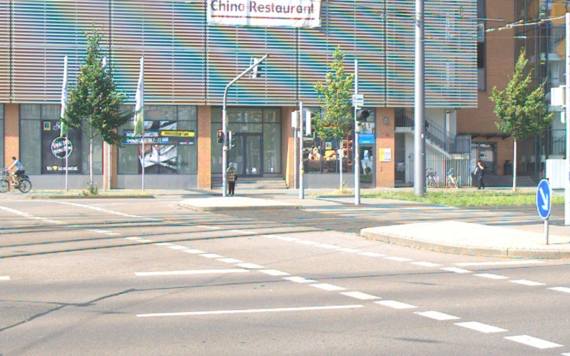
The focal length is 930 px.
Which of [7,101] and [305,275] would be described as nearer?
[305,275]

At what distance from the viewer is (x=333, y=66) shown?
153 feet

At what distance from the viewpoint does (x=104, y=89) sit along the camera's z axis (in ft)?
145

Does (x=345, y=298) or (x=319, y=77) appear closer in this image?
(x=345, y=298)

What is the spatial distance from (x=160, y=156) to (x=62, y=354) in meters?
46.6

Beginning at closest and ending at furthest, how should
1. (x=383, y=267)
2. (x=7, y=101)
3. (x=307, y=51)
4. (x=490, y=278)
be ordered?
(x=490, y=278) → (x=383, y=267) → (x=7, y=101) → (x=307, y=51)

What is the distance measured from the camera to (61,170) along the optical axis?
52075 millimetres

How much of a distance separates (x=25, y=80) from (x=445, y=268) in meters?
42.5

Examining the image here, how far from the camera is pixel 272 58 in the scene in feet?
176

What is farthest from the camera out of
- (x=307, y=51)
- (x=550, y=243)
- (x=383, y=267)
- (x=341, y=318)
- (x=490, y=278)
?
(x=307, y=51)

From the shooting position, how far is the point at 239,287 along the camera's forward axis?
1063cm

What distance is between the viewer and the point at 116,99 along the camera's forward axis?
43.5 meters

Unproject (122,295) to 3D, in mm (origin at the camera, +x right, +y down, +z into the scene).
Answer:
(-1728, 1187, 9854)

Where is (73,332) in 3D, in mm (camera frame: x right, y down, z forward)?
(-1757, 1223, 7739)

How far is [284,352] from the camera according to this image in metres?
7.04

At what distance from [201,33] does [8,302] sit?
44.6m

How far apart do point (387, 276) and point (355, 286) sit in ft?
3.41

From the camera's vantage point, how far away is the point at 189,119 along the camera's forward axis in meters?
53.6

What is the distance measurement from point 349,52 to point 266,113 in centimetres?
622

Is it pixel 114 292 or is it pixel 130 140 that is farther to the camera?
pixel 130 140

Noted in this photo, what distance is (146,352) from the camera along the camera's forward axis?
698 cm

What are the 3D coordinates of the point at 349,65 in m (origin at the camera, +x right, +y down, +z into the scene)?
(3.79, -6.37, 54.71)

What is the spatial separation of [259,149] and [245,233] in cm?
3874
